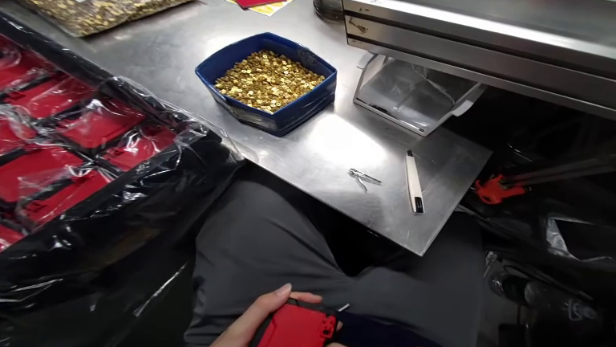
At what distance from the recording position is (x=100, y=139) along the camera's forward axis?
41.1 centimetres

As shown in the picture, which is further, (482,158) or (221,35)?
(221,35)

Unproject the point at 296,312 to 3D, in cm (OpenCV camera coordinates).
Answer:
(-0.7, 19.5, 29.8)

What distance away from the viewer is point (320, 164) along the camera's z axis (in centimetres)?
41.6

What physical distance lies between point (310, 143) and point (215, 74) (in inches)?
7.72

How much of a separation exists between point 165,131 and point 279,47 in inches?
9.75

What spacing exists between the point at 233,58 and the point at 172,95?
0.439ft

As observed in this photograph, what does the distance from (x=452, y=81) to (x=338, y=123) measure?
250 mm

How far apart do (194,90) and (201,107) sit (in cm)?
4.2

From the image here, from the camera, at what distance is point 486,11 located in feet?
0.71

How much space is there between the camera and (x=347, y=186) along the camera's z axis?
40.1 cm

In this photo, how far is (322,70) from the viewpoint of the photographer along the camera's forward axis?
15.64 inches

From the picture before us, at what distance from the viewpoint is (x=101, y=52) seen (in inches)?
19.65

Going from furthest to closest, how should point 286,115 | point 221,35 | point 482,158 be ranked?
point 221,35 > point 482,158 > point 286,115

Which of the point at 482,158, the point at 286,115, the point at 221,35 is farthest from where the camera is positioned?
the point at 221,35

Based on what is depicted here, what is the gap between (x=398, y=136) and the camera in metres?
0.43

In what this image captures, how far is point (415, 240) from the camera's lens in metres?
0.37

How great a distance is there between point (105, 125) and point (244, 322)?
1.222ft

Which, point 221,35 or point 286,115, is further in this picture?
point 221,35

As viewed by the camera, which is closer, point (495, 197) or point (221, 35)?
point (495, 197)

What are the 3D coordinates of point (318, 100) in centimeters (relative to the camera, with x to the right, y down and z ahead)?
(1.9, -15.9, 40.2)

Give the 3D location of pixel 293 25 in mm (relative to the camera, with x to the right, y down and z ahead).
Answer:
(-31, -408, 505)

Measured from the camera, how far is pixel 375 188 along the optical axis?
394 mm
